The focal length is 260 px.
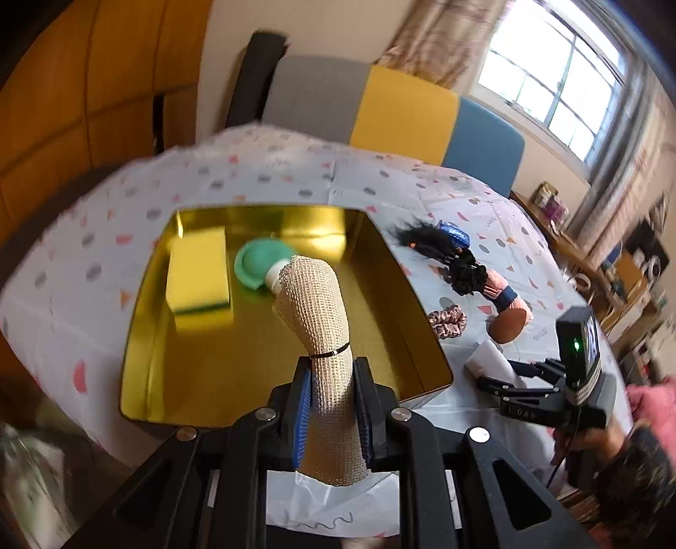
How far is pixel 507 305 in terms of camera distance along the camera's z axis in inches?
14.50

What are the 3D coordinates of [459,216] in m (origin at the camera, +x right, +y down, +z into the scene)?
(0.330, -0.204, 0.596)

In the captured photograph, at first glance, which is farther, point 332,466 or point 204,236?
point 204,236

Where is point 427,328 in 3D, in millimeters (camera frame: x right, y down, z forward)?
(92, 33, 240)

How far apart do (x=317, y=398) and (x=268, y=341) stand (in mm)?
160

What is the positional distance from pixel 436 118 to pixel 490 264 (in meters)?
0.694

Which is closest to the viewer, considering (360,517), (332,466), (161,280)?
(332,466)

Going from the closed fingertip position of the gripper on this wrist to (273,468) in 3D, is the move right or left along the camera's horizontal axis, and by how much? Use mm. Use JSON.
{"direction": "left", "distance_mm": 17}

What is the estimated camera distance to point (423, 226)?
0.434m

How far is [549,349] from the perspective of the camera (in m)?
0.352

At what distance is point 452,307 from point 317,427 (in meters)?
0.286

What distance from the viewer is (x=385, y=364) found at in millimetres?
260

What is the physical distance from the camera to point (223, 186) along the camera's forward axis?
43.8 cm

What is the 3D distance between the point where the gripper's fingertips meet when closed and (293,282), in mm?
47

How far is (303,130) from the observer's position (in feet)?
2.844

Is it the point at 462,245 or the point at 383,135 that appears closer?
the point at 462,245

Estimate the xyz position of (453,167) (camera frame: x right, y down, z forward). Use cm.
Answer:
(49.2, -52.1, 88.3)

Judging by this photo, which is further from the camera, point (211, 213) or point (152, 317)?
point (211, 213)

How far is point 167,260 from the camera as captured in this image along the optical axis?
0.268m

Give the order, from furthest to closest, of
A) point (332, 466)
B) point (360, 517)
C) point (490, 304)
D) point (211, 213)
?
point (490, 304) > point (211, 213) > point (360, 517) > point (332, 466)

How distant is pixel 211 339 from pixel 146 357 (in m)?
0.070

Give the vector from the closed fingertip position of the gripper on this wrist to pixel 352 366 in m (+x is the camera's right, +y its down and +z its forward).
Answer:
(0.009, -0.004, -0.020)

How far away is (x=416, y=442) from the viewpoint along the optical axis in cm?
6.3

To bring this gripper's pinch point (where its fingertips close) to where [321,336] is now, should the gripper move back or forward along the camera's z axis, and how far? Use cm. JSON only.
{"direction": "back", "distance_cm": 2.3}

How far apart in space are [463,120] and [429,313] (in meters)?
0.936

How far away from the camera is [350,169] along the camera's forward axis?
1.958 feet

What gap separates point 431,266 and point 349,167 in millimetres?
357
